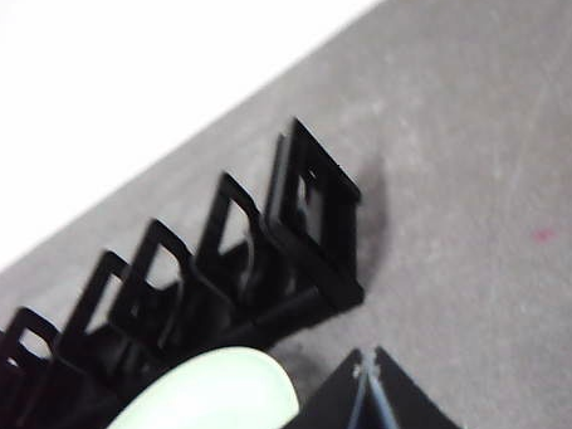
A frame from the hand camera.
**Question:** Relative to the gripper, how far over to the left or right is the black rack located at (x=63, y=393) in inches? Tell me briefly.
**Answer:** Just about 10.1 inches left.

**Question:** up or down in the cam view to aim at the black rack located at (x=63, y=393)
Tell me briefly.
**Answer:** Down, toward the black rack located at (x=63, y=393).

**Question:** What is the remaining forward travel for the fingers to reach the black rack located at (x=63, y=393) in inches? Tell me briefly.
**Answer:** Approximately 11.4 inches.

